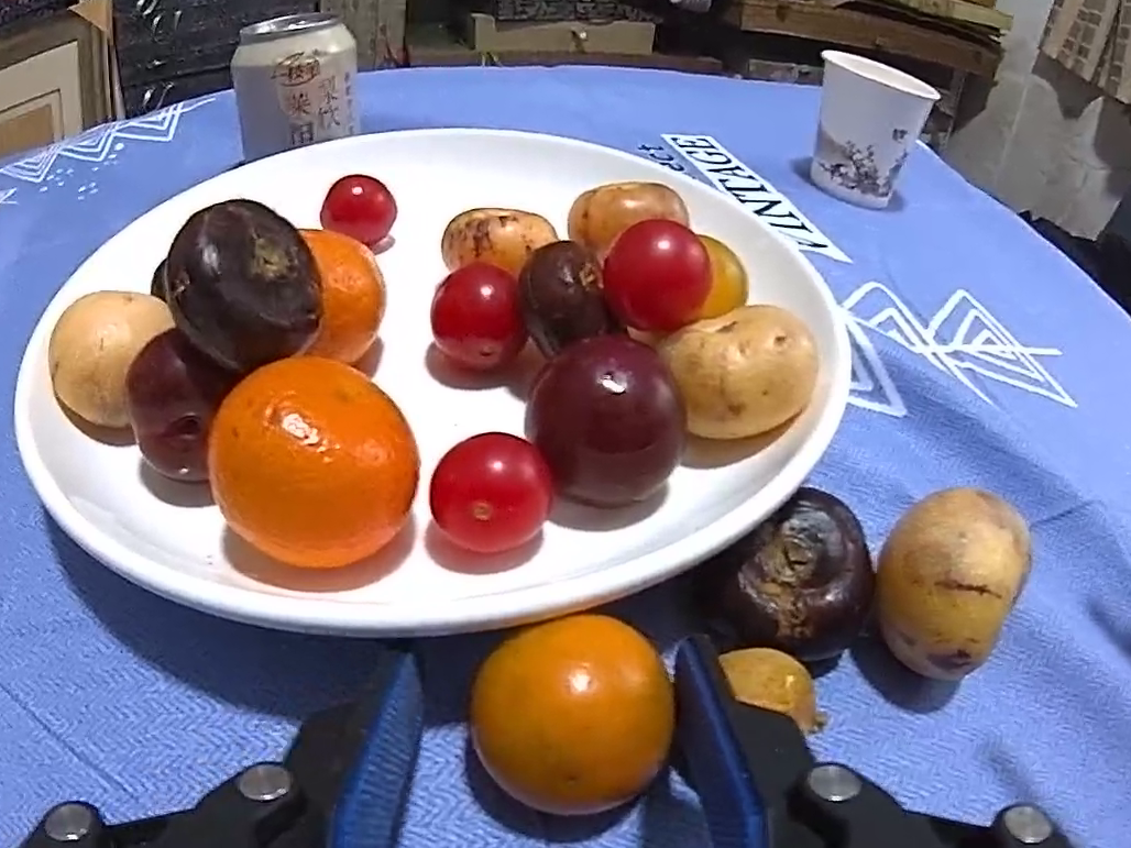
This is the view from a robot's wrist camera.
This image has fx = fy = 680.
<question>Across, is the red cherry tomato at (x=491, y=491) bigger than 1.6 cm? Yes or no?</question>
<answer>Yes.</answer>
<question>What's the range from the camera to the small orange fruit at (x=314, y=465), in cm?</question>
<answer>Roughly 12.4 cm from the viewpoint.</answer>
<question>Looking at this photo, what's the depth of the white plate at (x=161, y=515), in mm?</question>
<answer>The white plate at (x=161, y=515) sits about 152 mm away.</answer>
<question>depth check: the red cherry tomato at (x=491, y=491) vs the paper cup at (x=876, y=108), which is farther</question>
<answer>That's the paper cup.</answer>
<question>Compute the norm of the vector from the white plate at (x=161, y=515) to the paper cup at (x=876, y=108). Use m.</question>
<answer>Straight line: 0.391 m.</answer>
